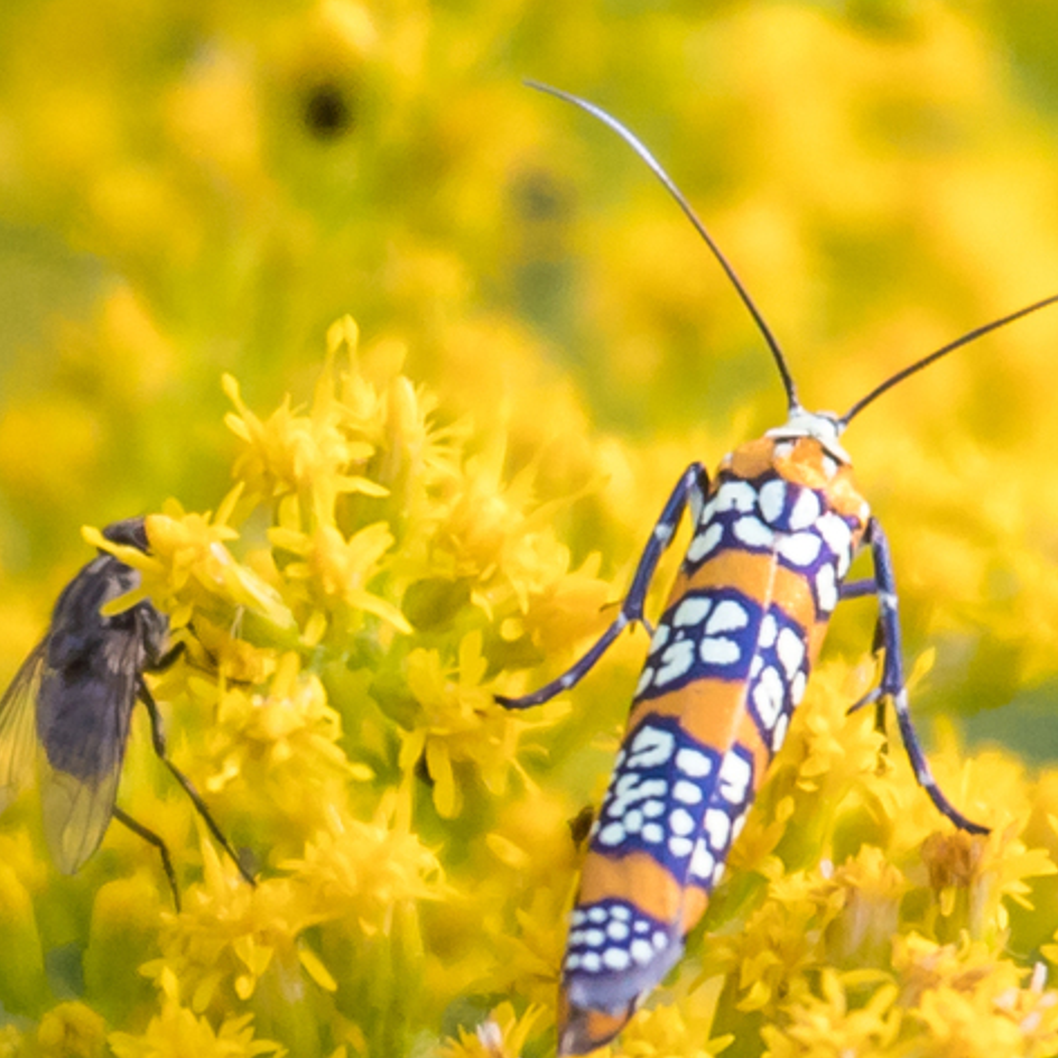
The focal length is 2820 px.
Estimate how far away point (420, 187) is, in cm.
6.3
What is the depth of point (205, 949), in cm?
5.2
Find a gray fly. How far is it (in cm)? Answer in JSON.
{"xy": [77, 725], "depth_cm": 5.4}
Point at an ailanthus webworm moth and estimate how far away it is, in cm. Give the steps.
Pixel: (725, 669)
Opposite edges: (581, 1054), (1000, 317)
Size in the image = √((1000 − 581)² + (1054 − 317)²) = 848 px
Actual size ≈ 1.5 cm
Depth = focal length × actual size / size in the image = 2820 × 1.5 / 848 = 5.0 cm
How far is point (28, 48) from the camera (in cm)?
6.9
